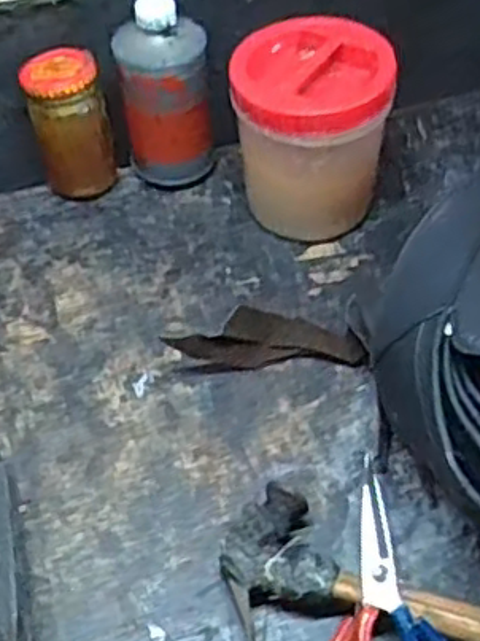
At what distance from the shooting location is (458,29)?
0.82 metres

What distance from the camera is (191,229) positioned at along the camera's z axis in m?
0.76

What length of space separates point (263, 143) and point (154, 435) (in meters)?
0.23

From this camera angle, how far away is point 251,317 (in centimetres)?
66.1

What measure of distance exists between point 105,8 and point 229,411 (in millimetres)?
351

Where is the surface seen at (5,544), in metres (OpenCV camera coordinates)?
(-0.138, 0.132, 0.522)

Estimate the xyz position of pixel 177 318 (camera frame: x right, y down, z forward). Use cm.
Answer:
(-4.9, -0.1, 69.9)

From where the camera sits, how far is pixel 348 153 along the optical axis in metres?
0.68

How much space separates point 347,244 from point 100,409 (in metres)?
0.25

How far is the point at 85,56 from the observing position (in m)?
0.73

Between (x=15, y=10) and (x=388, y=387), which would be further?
(x=15, y=10)

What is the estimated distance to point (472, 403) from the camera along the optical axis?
1.690 feet

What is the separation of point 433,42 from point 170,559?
52.9 centimetres

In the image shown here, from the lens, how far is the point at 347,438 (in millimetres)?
624

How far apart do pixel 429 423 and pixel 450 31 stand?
0.46 m

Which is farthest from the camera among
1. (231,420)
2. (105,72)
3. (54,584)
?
(105,72)

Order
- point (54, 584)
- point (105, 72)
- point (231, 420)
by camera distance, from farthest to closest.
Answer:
point (105, 72) > point (231, 420) > point (54, 584)

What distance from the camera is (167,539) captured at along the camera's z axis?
1.917 ft

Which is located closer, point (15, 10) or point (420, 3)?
point (15, 10)

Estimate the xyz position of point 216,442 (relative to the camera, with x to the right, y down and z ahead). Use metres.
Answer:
(-0.016, 0.087, 0.626)

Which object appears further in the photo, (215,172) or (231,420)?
(215,172)

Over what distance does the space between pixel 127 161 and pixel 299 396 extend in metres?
0.28

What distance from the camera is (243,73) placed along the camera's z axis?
66.8cm
